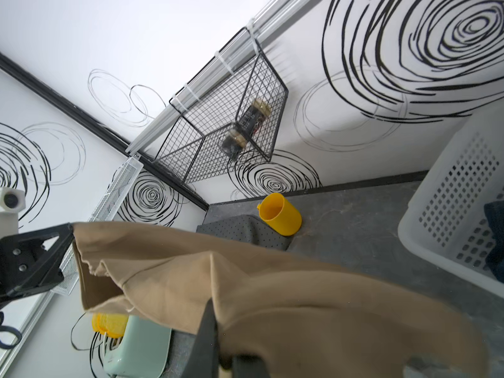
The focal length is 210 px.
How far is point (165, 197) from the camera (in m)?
0.961
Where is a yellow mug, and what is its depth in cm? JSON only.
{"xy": [279, 214], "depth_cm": 54.7}
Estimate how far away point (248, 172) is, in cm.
73.8
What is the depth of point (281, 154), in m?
0.605
